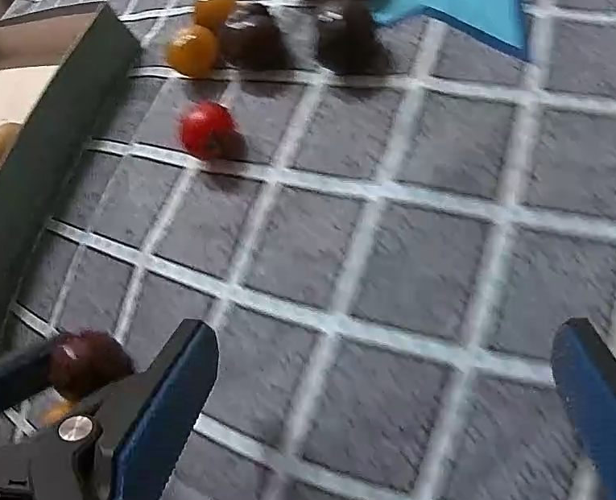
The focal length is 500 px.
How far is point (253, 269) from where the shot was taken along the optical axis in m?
0.158

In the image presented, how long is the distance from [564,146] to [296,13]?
129mm

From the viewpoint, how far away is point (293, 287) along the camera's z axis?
0.491 feet

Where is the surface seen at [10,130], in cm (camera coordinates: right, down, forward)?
(-15.5, -5.5, 21.5)

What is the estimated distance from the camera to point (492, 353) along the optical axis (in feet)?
0.395

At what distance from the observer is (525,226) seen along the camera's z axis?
0.421 feet

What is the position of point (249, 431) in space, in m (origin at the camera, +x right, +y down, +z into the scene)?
(-0.018, 0.053, 0.138)

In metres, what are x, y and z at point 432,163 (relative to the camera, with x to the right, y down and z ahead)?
(0.038, -0.026, 0.146)

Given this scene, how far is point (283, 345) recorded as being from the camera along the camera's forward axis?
14.4cm

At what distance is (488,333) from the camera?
0.123 metres

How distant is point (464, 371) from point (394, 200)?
5.5 centimetres

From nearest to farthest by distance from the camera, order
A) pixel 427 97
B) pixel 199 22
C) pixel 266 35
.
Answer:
pixel 427 97 → pixel 266 35 → pixel 199 22

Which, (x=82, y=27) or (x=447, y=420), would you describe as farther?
(x=82, y=27)

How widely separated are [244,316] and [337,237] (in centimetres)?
3.8

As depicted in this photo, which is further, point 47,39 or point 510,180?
point 47,39

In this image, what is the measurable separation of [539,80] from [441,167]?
0.149 feet

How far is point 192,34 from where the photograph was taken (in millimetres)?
190

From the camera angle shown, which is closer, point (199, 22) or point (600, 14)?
point (600, 14)

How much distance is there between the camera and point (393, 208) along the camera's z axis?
14.6 cm

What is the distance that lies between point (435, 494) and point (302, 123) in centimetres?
12.7

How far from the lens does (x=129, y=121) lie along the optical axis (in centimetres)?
21.3

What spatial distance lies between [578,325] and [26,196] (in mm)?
218

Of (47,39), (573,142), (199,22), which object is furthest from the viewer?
(47,39)
